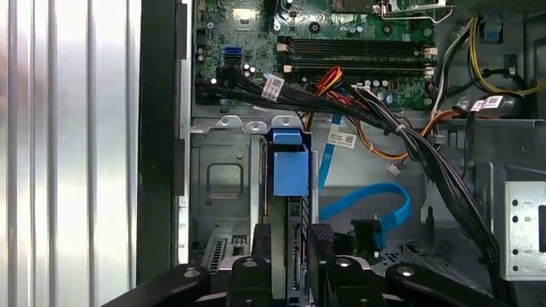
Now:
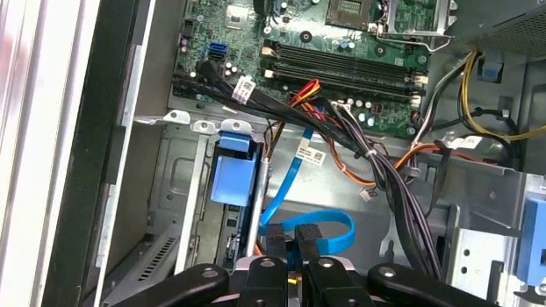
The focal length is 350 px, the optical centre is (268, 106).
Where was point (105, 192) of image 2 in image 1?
[176, 204]
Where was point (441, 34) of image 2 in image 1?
[443, 5]
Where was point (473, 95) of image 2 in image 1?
[480, 58]
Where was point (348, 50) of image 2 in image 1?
[357, 34]
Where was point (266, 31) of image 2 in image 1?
[276, 28]
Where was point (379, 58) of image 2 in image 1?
[387, 37]
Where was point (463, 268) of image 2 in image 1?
[514, 217]
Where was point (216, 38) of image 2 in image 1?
[229, 42]
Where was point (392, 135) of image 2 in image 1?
[410, 108]
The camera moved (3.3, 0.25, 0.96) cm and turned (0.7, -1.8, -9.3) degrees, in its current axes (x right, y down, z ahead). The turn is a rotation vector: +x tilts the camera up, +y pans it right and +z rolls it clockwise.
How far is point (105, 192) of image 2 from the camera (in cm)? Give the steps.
Match in image 1: (176, 204)
Lens distortion: small
With the camera's turn undone = (176, 204) rotated by (-0.7, 1.8, 9.3) degrees = (172, 193)
Shift in x = 172 - 105 = 67 px
Pixels from centre = 172 - 268 = -96 px
Depth = (focal length * move right - pixels from centre * move ahead) / shift = (350 * 3.3 - (-96) * 0.96) / 67 = (1155 - (-92.16)) / 67 = 1247.16 / 67 = 18.6 cm
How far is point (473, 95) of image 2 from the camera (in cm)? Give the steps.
Match in image 1: (480, 58)
Lens distortion: small
With the camera's turn undone = (480, 58) rotated by (-0.7, 1.8, 9.3) degrees = (500, 98)
Shift in x = 500 - 473 = 27 px
Pixels from centre = 500 - 268 = 232 px
Depth = (focal length * move right - pixels from centre * move ahead) / shift = (350 * 3.3 - 232 * 0.96) / 27 = (1155 - 222.72) / 27 = 932.28 / 27 = 34.5 cm
